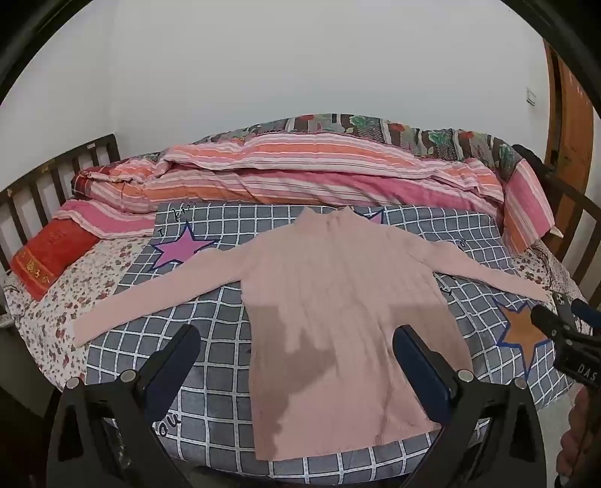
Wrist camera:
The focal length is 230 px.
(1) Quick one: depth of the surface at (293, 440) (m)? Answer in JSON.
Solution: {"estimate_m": 0.216}
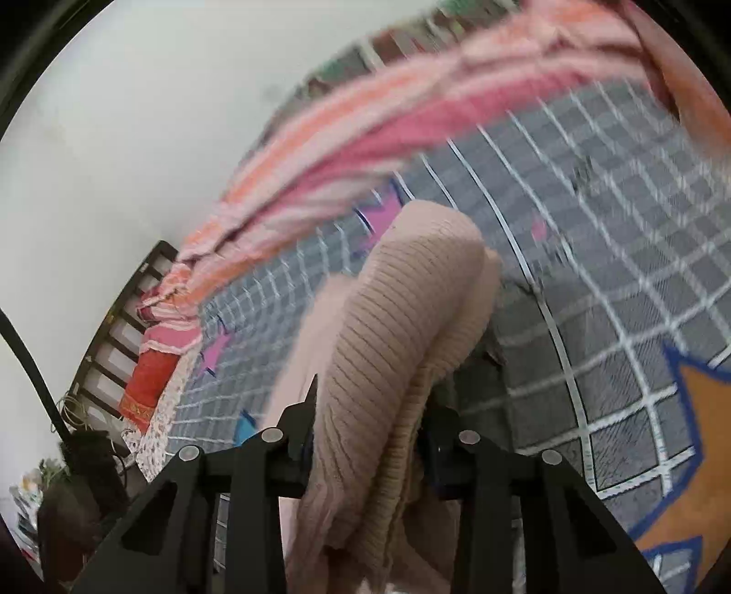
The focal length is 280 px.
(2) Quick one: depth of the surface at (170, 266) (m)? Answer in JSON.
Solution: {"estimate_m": 1.124}
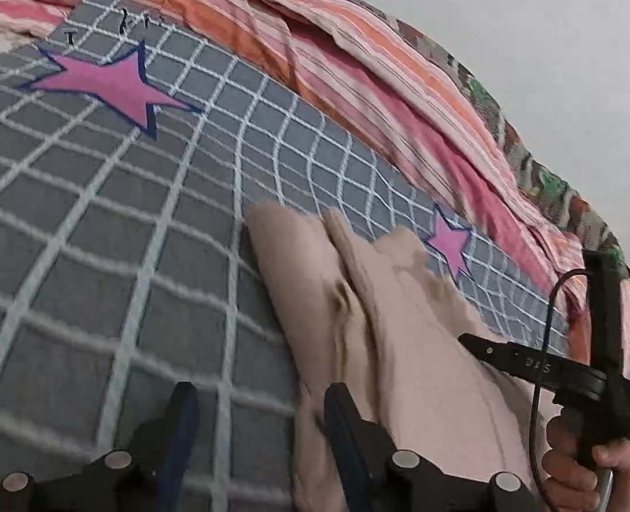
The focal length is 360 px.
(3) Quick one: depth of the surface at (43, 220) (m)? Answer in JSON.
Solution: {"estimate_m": 0.119}
